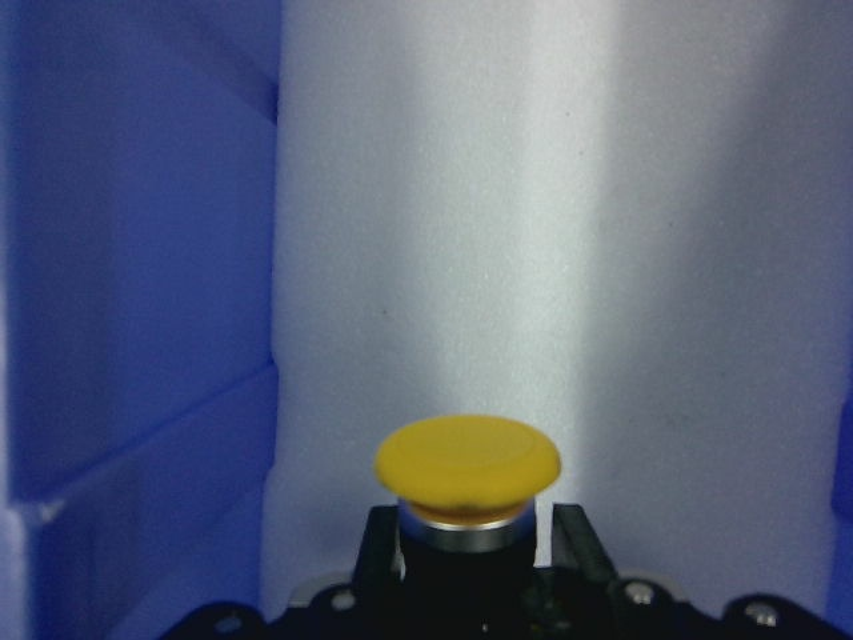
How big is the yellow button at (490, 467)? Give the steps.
Real size ≈ 4.3 cm
Edges: (375, 467), (559, 467)
Apparent size = 559 - 375 = 184 px
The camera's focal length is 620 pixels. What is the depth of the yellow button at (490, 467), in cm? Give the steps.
Distance = focal length * real size / apparent size = 620 * 4.3 / 184 = 14.5 cm
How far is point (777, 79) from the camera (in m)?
0.178
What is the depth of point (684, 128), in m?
0.181
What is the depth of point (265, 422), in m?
0.183
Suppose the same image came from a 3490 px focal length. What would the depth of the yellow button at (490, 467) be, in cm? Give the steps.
Distance = focal length * real size / apparent size = 3490 * 4.3 / 184 = 81.6 cm
